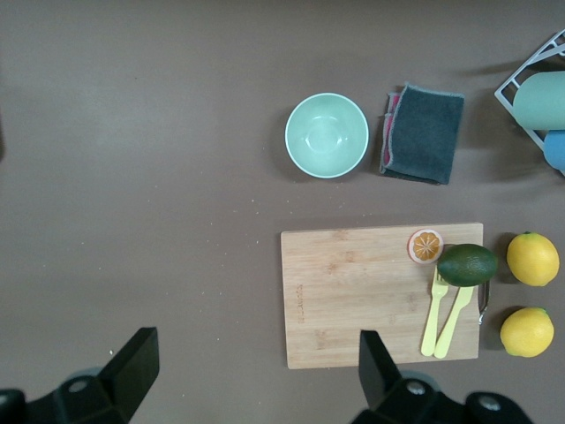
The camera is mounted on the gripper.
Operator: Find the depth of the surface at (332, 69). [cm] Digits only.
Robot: 52.7
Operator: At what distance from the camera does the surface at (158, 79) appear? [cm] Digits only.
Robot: 52.7
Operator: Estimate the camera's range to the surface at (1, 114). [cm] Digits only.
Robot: 53.3
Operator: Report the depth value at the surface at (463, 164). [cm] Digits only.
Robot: 54.9
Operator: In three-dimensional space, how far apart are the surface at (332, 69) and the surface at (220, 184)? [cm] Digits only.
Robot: 25.1
